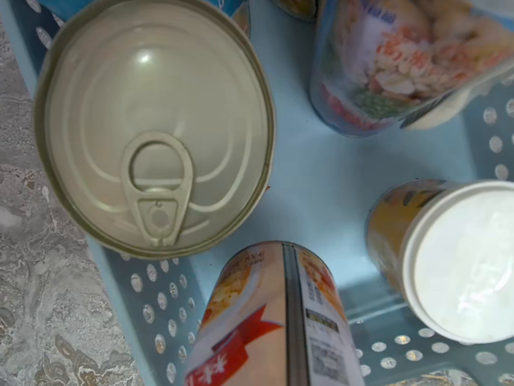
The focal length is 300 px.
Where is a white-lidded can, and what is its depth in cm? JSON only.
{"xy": [471, 247], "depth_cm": 12.3}
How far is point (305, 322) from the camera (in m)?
0.082
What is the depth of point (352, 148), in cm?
19.0
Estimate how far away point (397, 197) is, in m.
0.167
